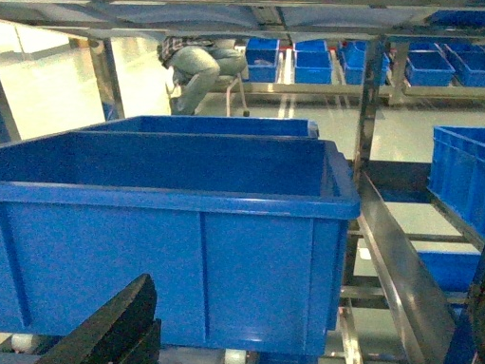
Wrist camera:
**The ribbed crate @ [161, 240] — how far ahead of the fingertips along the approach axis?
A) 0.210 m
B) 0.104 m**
A

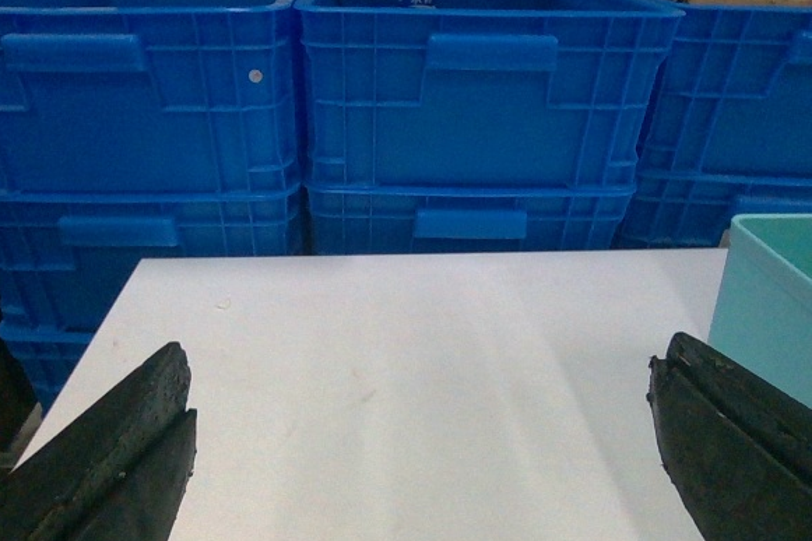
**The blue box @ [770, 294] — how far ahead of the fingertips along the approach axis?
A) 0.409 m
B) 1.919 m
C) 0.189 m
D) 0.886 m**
C

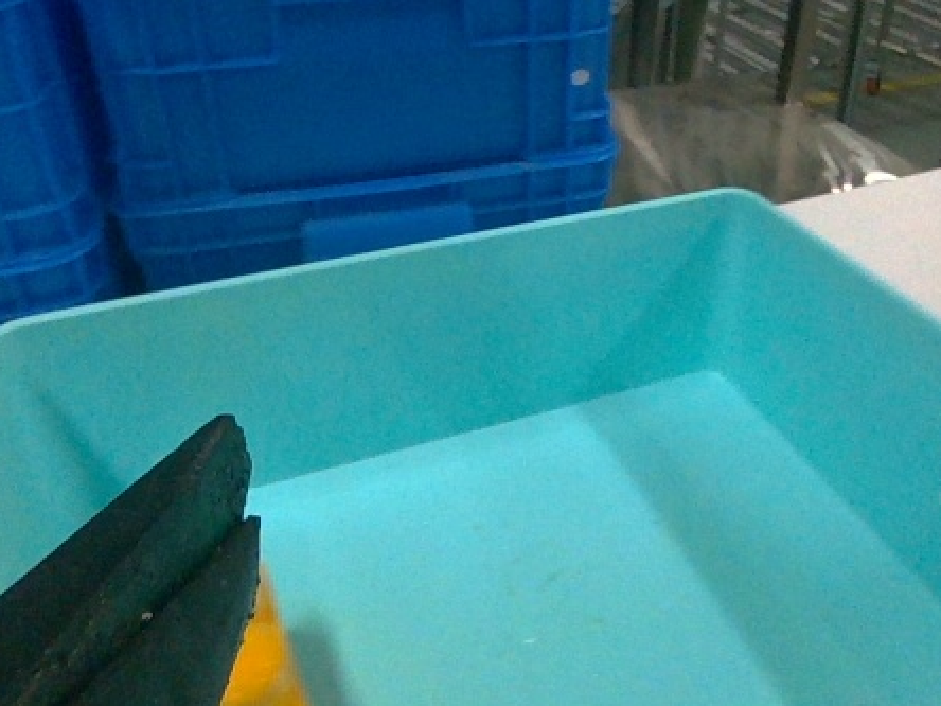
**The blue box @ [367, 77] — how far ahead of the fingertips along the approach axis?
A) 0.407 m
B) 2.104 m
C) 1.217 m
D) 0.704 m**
A

